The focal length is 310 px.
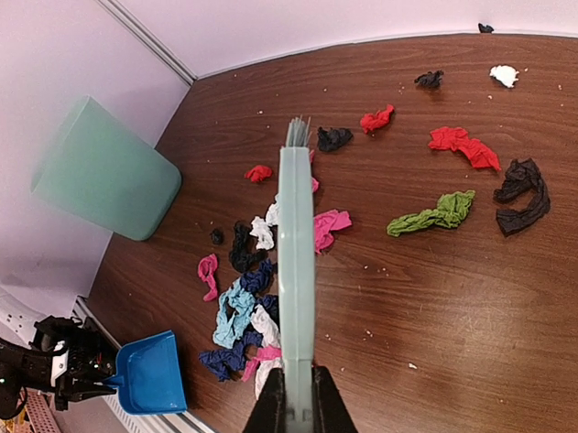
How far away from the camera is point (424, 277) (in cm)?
30.7

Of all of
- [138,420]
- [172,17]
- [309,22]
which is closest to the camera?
[138,420]

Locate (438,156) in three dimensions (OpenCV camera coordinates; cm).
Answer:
(18.8, -7.6, 35.6)

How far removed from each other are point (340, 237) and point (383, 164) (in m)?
0.11

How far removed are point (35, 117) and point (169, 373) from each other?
0.65 metres

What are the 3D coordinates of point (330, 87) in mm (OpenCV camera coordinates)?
(73, -229, 517)

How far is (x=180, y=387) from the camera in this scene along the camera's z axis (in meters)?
0.38

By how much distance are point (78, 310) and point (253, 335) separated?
0.60 m

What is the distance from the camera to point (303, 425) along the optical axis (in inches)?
2.81

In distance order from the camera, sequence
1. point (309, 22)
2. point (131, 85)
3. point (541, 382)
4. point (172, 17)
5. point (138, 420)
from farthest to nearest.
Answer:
point (131, 85)
point (172, 17)
point (309, 22)
point (138, 420)
point (541, 382)

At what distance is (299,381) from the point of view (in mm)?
78

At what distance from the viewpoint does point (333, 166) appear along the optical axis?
17.13 inches

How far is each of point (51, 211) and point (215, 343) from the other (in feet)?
1.84

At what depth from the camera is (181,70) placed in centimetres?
85.2

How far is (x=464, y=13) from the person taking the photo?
40.4 cm

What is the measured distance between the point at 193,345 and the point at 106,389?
0.17 m

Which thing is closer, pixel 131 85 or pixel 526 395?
pixel 526 395

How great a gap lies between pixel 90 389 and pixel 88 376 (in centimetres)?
2.0

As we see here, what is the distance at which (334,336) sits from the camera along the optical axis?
331 millimetres

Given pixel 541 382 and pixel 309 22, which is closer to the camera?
pixel 541 382

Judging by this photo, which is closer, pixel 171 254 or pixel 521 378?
pixel 521 378

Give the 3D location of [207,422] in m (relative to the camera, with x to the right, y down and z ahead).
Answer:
(-0.114, 0.286, 0.356)

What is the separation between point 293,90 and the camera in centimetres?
56.7
